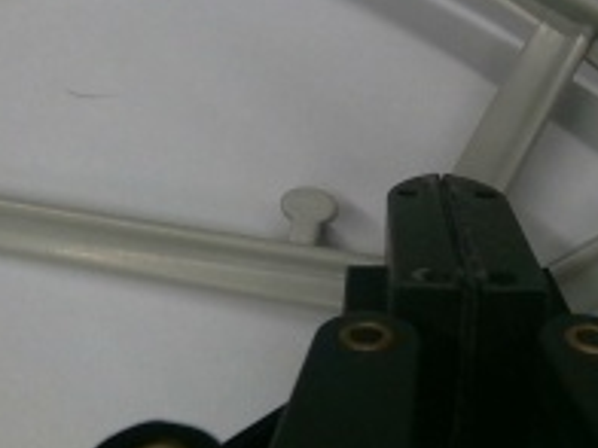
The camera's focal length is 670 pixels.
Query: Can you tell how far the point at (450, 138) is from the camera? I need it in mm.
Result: 129 millimetres
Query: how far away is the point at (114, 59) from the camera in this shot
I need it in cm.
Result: 14.4 centimetres
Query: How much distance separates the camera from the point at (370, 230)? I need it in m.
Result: 0.123 metres
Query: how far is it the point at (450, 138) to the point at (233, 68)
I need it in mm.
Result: 48 millimetres
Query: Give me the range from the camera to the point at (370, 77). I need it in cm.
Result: 13.5 centimetres
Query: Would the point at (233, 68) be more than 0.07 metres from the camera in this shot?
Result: yes
